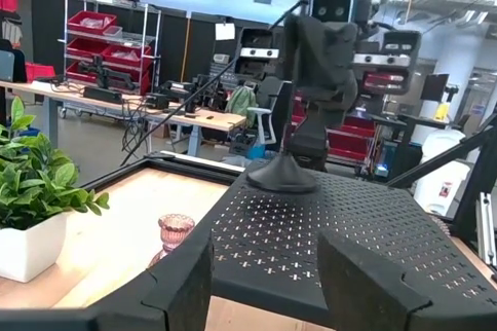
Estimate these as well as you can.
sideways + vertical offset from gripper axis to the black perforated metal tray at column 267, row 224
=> 15 millimetres right / 66 millimetres down
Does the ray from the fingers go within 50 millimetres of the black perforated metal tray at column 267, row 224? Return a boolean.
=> False
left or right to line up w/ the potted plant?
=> Left
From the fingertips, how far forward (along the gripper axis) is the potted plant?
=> 183 millimetres
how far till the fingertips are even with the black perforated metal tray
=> 152 millimetres
